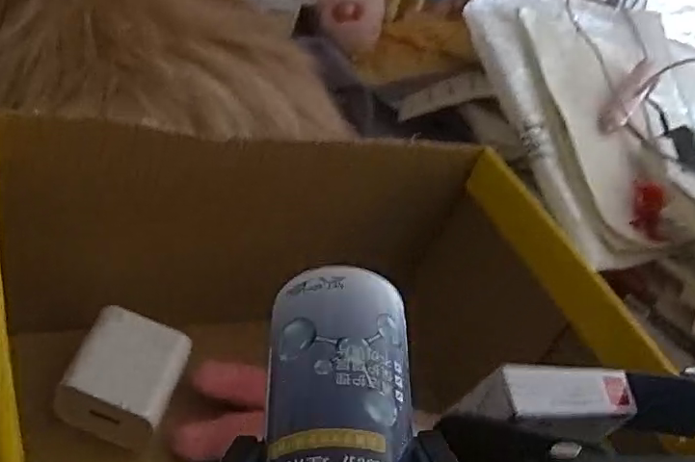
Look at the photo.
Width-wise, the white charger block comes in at 4.3 cm.
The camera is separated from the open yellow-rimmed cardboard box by 30.0 cm.
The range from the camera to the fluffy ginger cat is 36.5 cm.
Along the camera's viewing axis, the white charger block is 27.4 cm out.
